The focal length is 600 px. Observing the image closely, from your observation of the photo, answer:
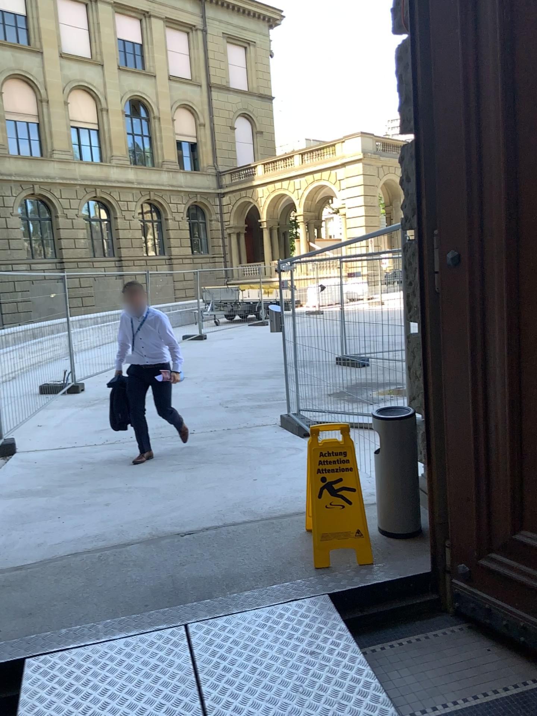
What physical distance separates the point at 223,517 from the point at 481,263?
2.09m

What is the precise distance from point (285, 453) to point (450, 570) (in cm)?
252

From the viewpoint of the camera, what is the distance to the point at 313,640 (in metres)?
2.24

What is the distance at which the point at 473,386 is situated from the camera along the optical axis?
2.28 metres

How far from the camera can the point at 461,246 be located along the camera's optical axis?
7.38ft

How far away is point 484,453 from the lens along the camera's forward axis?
7.45ft

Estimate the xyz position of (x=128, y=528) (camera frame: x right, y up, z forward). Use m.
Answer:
(-0.79, -1.02, 3.39)

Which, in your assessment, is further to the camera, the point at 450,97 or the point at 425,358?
the point at 425,358

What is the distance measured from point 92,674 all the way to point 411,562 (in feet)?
4.76

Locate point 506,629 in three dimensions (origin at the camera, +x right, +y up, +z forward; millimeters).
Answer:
(931, -1088, 2320)

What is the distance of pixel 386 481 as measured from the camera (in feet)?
9.86

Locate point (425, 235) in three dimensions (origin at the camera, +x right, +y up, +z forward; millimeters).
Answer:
(641, 468, 2416)

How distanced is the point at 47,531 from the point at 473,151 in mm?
2985

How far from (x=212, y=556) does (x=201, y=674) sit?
2.72ft

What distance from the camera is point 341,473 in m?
2.88

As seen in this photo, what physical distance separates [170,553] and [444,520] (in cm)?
136

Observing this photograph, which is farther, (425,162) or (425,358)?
(425,358)

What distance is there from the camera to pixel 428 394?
251cm

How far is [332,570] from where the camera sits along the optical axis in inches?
107

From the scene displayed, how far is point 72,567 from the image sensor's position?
9.60 feet
